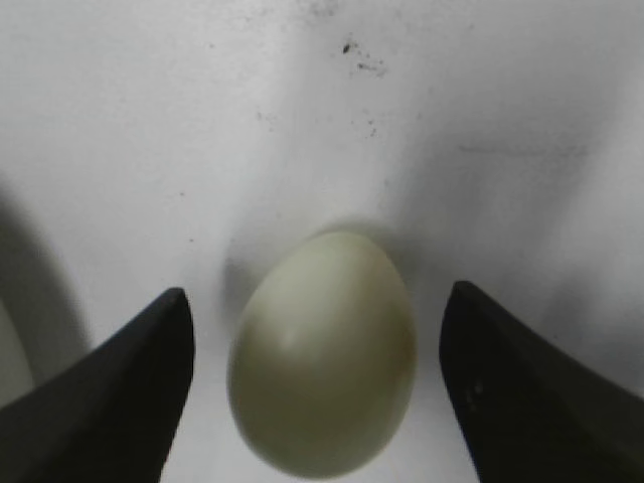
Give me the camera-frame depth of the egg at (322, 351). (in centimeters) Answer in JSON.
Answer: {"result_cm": 10.6}
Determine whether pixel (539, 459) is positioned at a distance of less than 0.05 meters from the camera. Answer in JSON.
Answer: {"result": false}
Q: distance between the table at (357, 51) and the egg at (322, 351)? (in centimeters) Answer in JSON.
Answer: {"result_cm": 6.7}
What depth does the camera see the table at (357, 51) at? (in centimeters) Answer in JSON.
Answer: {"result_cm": 11.3}
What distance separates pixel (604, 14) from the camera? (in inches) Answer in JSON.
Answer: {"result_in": 4.2}
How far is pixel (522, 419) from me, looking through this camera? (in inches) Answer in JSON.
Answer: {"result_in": 3.2}
